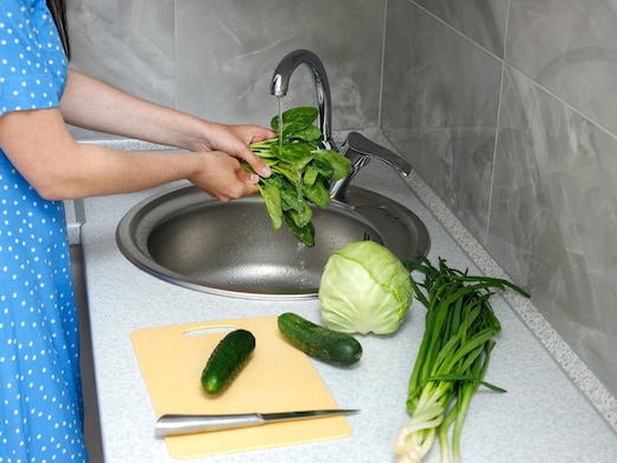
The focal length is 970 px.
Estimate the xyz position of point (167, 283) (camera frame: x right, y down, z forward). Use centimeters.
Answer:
(-24, 9, 167)

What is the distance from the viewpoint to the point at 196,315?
1559mm

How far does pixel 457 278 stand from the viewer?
1.56 metres

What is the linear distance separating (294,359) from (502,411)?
0.31 metres

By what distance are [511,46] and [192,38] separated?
835 mm

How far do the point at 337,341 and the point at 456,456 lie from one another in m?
0.27

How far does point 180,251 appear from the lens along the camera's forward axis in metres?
2.01

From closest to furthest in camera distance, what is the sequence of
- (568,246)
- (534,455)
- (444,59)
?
(534,455)
(568,246)
(444,59)

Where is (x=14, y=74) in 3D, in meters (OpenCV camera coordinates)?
(-0.36, -0.19, 1.21)

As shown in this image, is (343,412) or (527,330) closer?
(343,412)

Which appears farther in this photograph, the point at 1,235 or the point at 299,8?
the point at 299,8

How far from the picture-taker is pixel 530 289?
1.60m

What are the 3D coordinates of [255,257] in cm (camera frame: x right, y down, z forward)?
(-11, 6, 211)

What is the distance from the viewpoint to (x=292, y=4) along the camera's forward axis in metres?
2.19

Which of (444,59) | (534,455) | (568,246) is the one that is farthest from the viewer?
(444,59)

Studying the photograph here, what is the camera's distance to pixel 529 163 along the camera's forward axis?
1564mm

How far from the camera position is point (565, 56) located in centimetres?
141

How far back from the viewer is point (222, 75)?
2.22 meters

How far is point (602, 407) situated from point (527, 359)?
0.48ft

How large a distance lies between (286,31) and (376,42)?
221 millimetres

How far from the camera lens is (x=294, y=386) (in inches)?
53.4

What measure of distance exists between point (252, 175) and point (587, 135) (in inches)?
21.9
